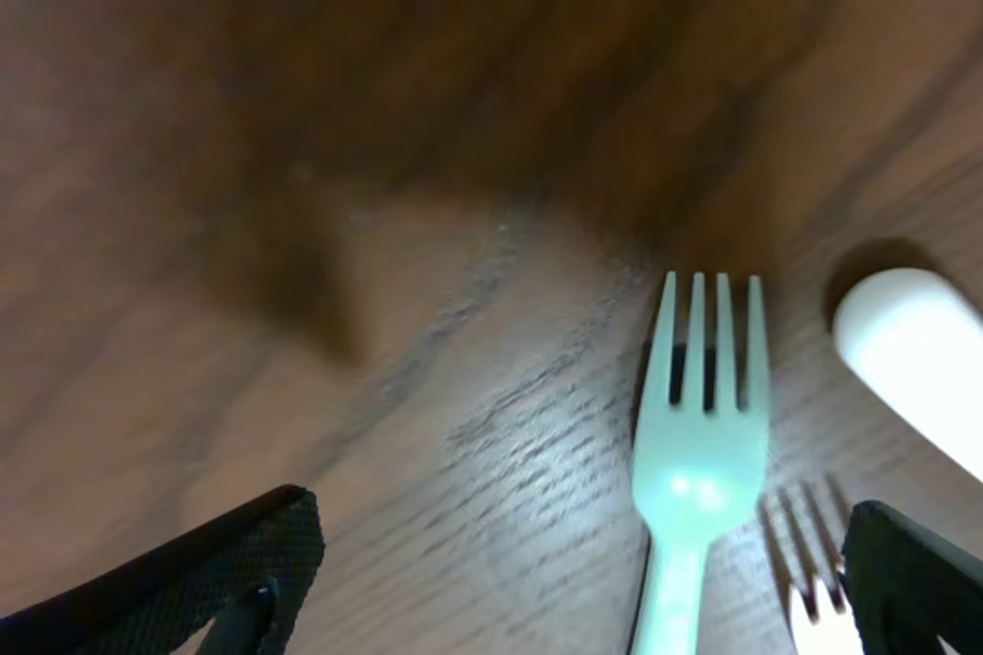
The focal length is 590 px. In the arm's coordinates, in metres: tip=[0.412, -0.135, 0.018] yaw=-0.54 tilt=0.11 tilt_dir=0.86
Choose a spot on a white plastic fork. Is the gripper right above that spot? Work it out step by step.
White plastic fork: at (701, 446)
Spot straight below the gripper: (574, 450)
Error right in the picture ≈ 0.024 m
Error up in the picture ≈ 0.007 m
Picture right, in the arm's axes = (cos(yaw), sin(yaw)) = (cos(-0.54), sin(-0.54)) = (0.858, -0.514)
Picture up, in the arm's axes = (-sin(yaw), cos(yaw)) = (0.514, 0.858)
Move = error right × picture right + error up × picture up = 0.024 × (0.858, -0.514) + 0.007 × (0.514, 0.858) = (0.024, -0.006) m
Target = tip + move = (0.412, -0.135) + (0.024, -0.006) = (0.436, -0.141) m
Distance to move = √(0.024² + (-0.006)²) = 0.025 m
Lined up (within 0.02 m)? 0.025 ≥ 0.02, so no
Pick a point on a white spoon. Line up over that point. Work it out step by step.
White spoon: at (920, 346)
Spot straight below the gripper: (574, 450)
Error right in the picture ≈ 0.064 m
Error up in the picture ≈ 0.026 m
Picture right, in the arm's axes = (cos(yaw), sin(yaw)) = (cos(-0.54), sin(-0.54)) = (0.858, -0.514)
Picture up, in the arm's axes = (-sin(yaw), cos(yaw)) = (0.514, 0.858)
Move = error right × picture right + error up × picture up = 0.064 × (0.858, -0.514) + 0.026 × (0.514, 0.858) = (0.068, -0.011) m
Target = tip + move = (0.412, -0.135) + (0.068, -0.011) = (0.480, -0.146) m
Distance to move = √(0.068² + (-0.011)²) = 0.069 m
Already lined up (within 0.02 m)? 0.069 ≥ 0.02, so no
